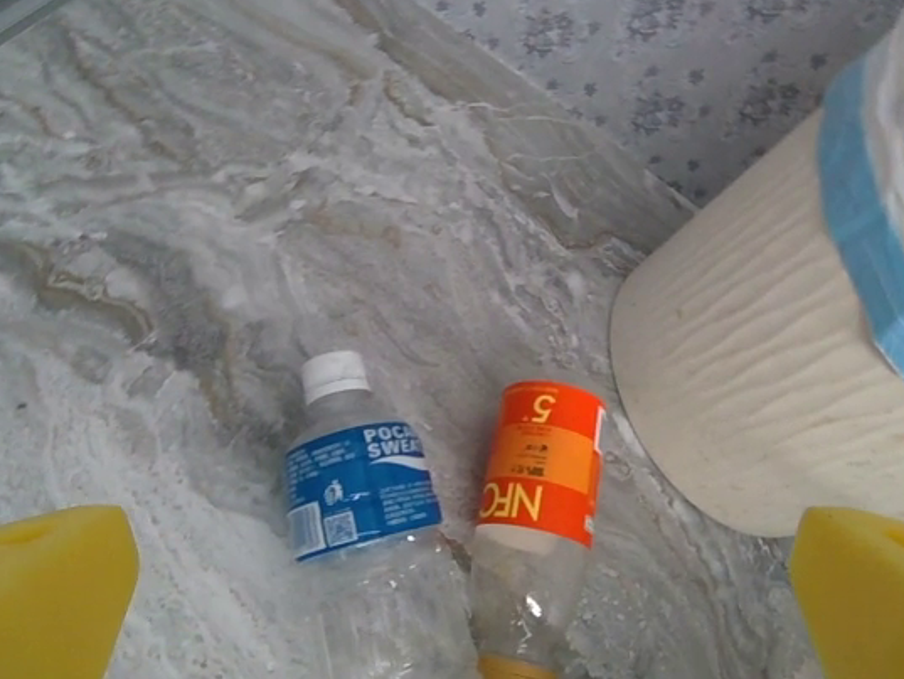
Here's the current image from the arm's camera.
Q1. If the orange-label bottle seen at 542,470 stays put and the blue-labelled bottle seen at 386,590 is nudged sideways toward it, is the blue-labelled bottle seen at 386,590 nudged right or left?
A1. Right.

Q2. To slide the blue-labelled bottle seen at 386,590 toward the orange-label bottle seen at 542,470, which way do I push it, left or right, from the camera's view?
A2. Right.

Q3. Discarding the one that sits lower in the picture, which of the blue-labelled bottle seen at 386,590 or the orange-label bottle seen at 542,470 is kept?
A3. The orange-label bottle.

